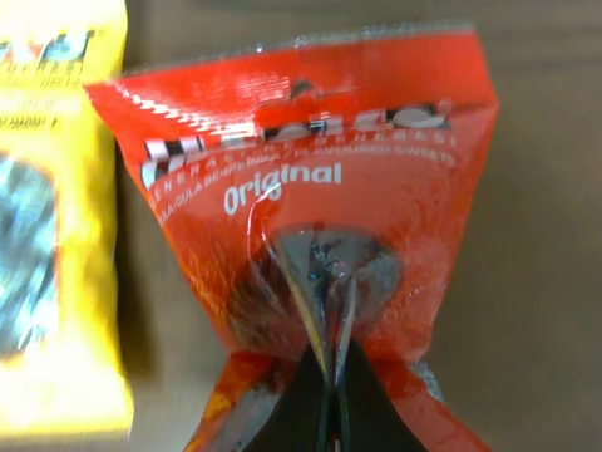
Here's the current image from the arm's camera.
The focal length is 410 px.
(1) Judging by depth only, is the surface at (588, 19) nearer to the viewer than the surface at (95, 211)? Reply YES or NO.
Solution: NO.
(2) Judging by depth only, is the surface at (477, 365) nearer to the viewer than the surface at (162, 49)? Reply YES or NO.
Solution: YES.
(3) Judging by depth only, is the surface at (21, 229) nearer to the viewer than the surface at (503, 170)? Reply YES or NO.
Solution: YES.
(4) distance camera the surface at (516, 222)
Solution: Roughly 16.2 centimetres.
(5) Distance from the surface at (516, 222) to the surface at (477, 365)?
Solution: Roughly 6.0 centimetres.
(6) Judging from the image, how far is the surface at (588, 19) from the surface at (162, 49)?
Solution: Roughly 19.8 centimetres.
